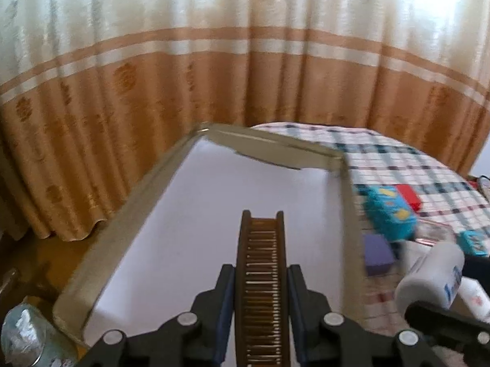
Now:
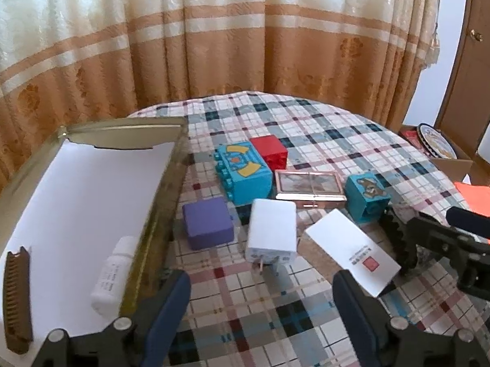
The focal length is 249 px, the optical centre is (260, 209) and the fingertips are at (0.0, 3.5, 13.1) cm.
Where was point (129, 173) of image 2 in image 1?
[274, 189]
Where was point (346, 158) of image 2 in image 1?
[451, 212]
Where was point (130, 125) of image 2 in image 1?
[274, 140]
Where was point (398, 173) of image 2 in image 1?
[484, 232]
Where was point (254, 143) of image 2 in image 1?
[399, 190]
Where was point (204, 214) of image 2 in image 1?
[376, 247]
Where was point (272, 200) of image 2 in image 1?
[416, 243]
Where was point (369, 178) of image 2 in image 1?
[474, 236]
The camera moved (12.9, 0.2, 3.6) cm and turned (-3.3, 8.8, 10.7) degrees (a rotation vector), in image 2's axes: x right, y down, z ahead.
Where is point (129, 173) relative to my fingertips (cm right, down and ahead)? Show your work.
Match in image 1: (274, 189)
Lens distortion: too large to triangulate
Depth ≈ 25.6 cm
Right of the camera ≈ -15.1 cm
Down from the camera ≈ -4.1 cm
Offset = (right, down, depth) - fingertips = (-15.1, -4.1, 25.6) - (0.0, 3.5, 13.1) = (-15.1, -7.6, 12.5) cm
Between the fingers? no
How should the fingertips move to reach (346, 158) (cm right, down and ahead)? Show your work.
Match in image 1: (451, 212)
Lens distortion: too large to triangulate
Depth ≈ 30.8 cm
Right of the camera ≈ 11.3 cm
Down from the camera ≈ -6.8 cm
Offset = (right, down, depth) - fingertips = (11.3, -6.8, 30.8) - (0.0, 3.5, 13.1) = (11.3, -10.3, 17.7) cm
Between the fingers? no
